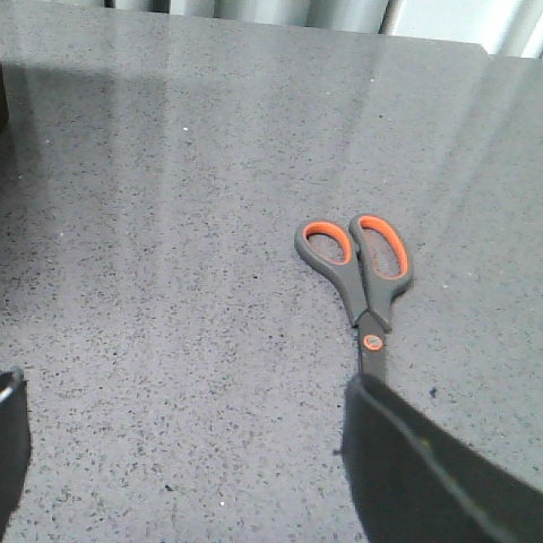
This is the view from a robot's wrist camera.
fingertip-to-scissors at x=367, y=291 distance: 265 millimeters
